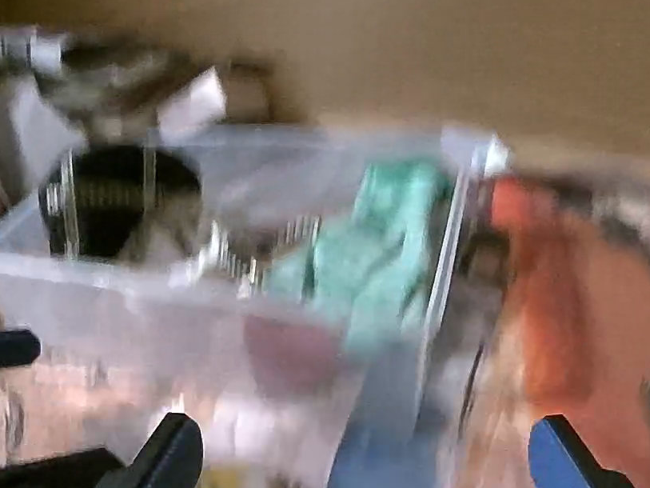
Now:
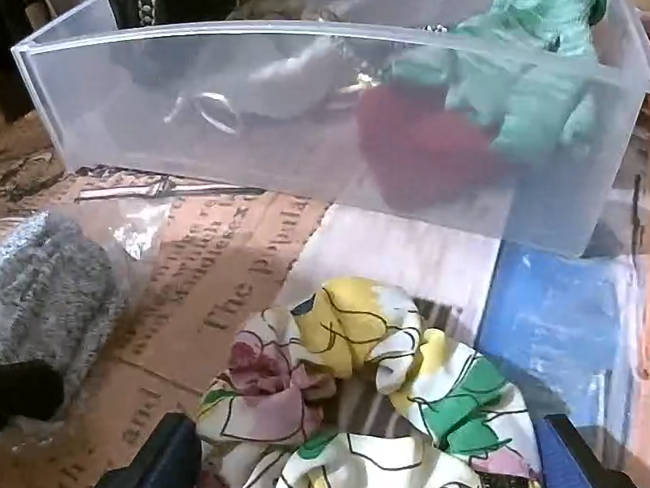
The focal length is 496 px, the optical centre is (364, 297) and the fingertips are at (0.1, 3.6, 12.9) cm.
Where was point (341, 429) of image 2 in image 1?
out of view
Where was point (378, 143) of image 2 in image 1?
[256, 344]
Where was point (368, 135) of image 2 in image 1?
[248, 336]
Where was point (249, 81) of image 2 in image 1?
[158, 285]
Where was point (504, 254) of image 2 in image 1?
[348, 437]
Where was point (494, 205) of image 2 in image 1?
[346, 391]
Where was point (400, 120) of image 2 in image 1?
[272, 326]
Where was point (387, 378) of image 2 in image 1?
out of view
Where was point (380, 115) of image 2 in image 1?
[256, 321]
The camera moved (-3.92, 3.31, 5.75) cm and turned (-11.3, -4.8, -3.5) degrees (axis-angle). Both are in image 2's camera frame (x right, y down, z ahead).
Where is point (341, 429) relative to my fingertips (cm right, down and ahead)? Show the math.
Match in image 1: out of view, so can't triangulate
Depth ~ 12.5 cm
Right of the camera = (x - centre x) * depth / focal length = (341 - 364) * 12.5 / 496 = -0.6 cm
Down from the camera = (y - centre y) * depth / focal length = (429 - 297) * 12.5 / 496 = 3.3 cm
From the fingertips = (right, down, depth) - fingertips = (-0.6, 3.3, 12.5) - (0.1, 3.6, 12.9) = (-0.7, -0.3, -0.4) cm
Between the fingers? yes
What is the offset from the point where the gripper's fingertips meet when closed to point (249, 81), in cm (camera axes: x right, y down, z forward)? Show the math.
Match in image 1: (158, 285)
Lens distortion: too large to triangulate
Depth ~ 15.1 cm
Right of the camera ~ -3.8 cm
Down from the camera ~ -7.2 cm
From the fingertips = (right, down, depth) - fingertips = (-3.8, -7.2, 15.1) - (0.1, 3.6, 12.9) = (-3.9, -10.8, 2.2) cm
Between the fingers? no
